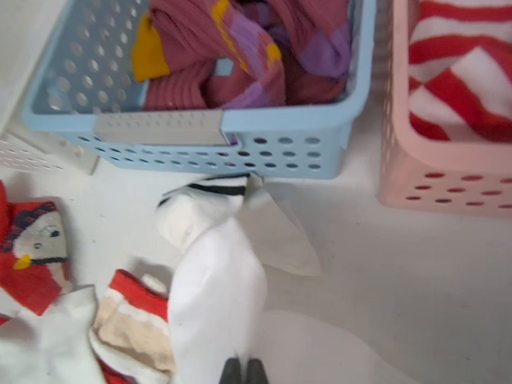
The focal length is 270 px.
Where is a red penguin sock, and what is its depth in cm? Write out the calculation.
Pixel: (27, 268)
Edges: (12, 296), (59, 214)
Size in the image = √((59 − 12)² + (296 − 214)²) = 95 px
Real size ≈ 7.2 cm
Distance = focal length × real size ÷ size in the image = 270 × 7.2 ÷ 95 = 20.5 cm
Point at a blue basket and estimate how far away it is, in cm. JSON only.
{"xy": [84, 98], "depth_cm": 21.5}
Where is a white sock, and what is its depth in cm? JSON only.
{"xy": [35, 367], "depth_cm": 20.4}
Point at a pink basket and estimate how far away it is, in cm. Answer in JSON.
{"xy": [473, 183], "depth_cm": 12.8}
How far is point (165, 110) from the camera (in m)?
0.230
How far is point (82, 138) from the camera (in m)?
0.198
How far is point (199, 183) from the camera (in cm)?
20.4
